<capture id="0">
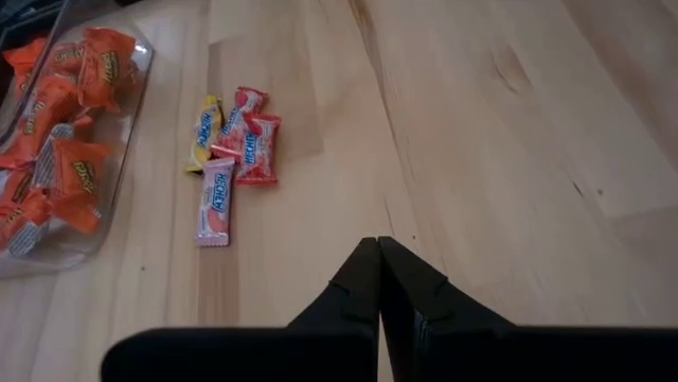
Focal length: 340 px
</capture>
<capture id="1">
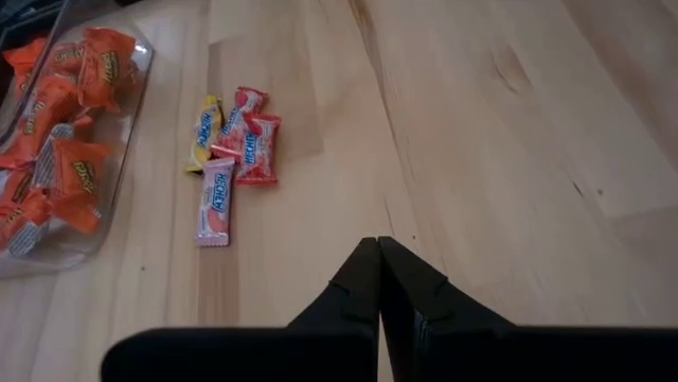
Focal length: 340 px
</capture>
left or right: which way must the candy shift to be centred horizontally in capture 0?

right

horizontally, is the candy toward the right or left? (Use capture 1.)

left

